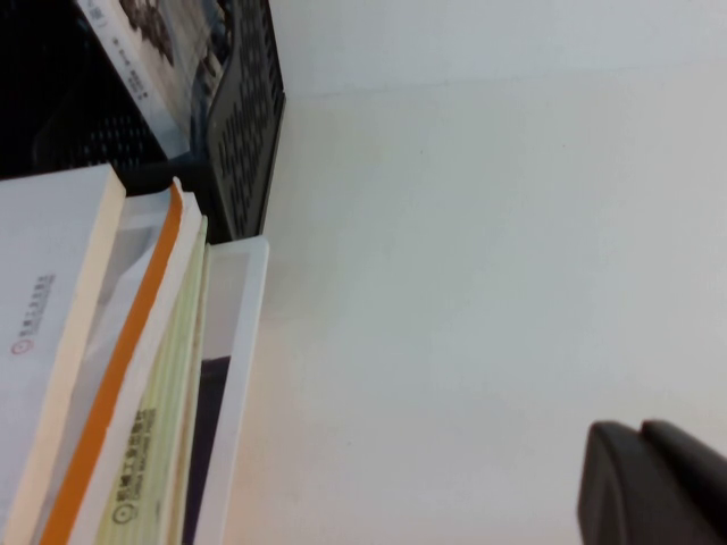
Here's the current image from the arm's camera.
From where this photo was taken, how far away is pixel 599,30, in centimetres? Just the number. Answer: 53.7
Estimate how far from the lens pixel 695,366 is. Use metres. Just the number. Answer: 0.333
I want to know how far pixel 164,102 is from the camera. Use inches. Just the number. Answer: 14.8
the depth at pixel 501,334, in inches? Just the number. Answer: 14.0
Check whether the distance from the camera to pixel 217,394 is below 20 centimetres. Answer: No.
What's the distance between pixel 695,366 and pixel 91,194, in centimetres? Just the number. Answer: 29.0
